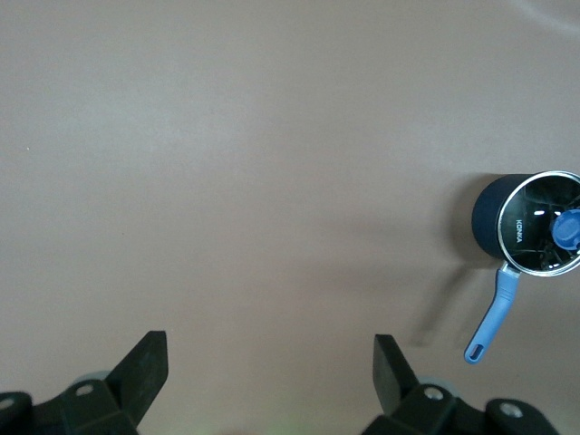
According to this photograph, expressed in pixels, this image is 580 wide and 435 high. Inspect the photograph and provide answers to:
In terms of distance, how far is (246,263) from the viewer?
63.1cm

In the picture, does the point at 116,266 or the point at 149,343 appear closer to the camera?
the point at 149,343

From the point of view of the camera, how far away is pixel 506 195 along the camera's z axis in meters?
0.56

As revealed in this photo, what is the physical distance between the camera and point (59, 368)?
0.64 meters

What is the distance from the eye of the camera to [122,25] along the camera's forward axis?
56.4 cm

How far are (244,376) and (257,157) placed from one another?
0.41 m

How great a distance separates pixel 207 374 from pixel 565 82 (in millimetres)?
836

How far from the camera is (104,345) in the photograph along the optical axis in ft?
2.10

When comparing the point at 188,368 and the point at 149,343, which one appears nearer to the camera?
the point at 149,343

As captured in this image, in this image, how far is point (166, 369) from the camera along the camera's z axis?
0.17 meters

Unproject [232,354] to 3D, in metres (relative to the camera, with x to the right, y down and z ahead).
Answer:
(-0.113, 0.249, 0.655)

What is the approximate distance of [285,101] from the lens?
59.5cm

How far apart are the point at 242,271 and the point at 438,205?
14.72 inches

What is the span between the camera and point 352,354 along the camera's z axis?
2.191 feet

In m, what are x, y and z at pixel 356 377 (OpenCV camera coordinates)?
(0.123, 0.301, 0.675)

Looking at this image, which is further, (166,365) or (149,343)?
(166,365)

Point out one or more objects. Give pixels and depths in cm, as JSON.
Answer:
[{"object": "pot", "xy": [521, 222], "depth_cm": 57.2}]

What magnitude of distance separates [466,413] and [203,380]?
0.65 m
